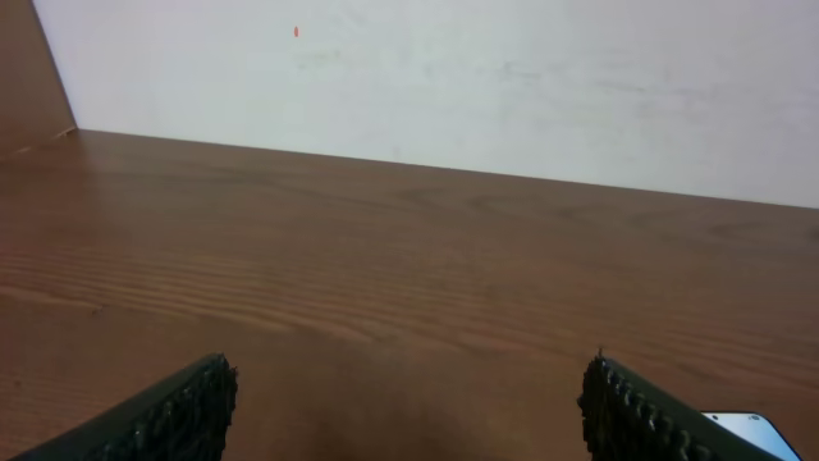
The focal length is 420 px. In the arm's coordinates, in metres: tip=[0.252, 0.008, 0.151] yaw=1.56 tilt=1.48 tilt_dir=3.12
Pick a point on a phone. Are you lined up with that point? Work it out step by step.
Phone: pixel (749, 424)
Going straight down, the gripper lands: below the image
Error right in the image ≈ 0.246 m
Error up in the image ≈ 0.107 m
Image right, in the arm's axes = (cos(yaw), sin(yaw)) = (cos(1.56), sin(1.56)) = (0.011, 1.000)
Image up, in the arm's axes = (-sin(yaw), cos(yaw)) = (-1.000, 0.011)
Move = error right × image right + error up × image up = 0.246 × (0.011, 1.000) + 0.107 × (-1.000, 0.011) = (-0.104, 0.247) m
Target = tip + move = (0.252, 0.008) + (-0.104, 0.247) = (0.148, 0.255) m
Distance to move = √((-0.104)² + 0.247²) = 0.268 m
Lined up (within 0.02 m)? 0.268 ≥ 0.02, so no
